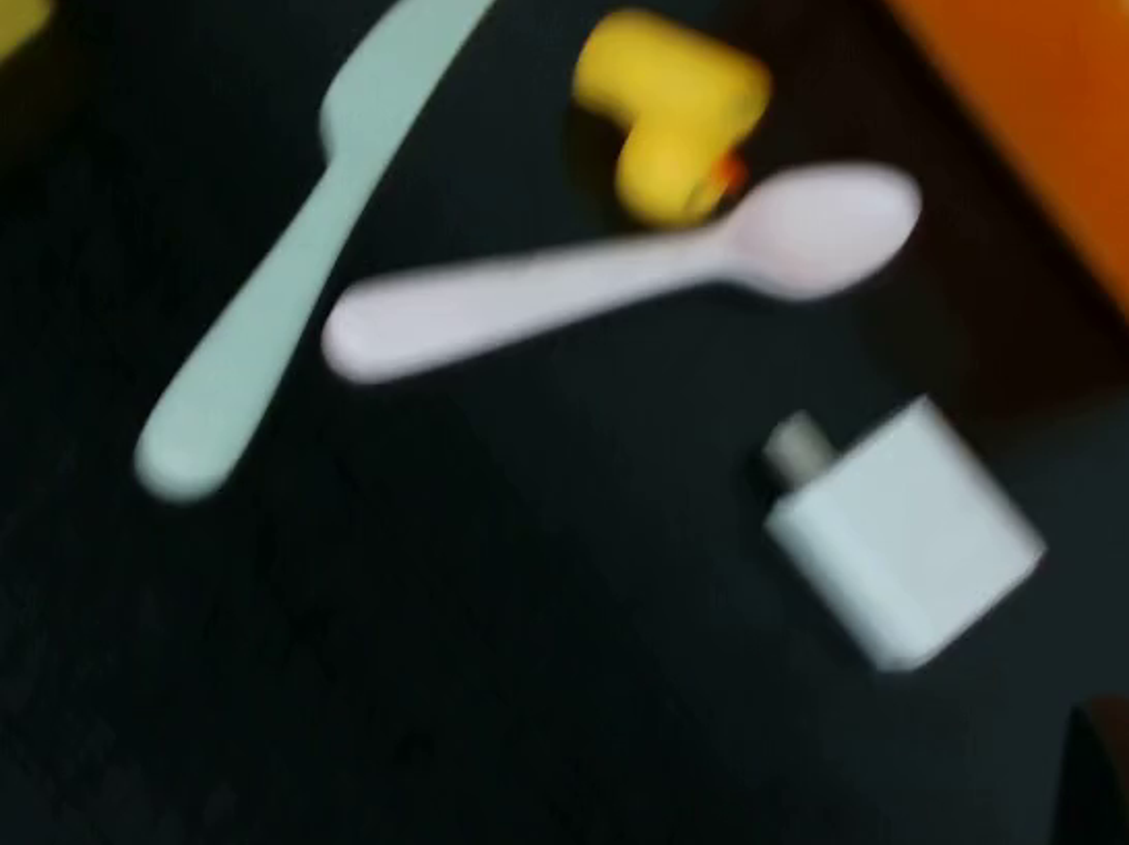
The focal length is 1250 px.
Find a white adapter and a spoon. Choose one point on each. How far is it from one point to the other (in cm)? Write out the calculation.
White adapter: pixel (912, 544), depth ≈ 32.7 cm
Spoon: pixel (811, 230), depth ≈ 36.0 cm
Difference in the image plane ≈ 9.1 cm
Depth difference = 36.0 - 32.7 = 3.3 cm
Distance = √(difference in the image plane² + depth difference²) = √(9.1² + 3.3²) = 9.7 cm
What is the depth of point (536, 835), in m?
0.315
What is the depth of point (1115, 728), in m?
0.106
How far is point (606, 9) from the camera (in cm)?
36.5
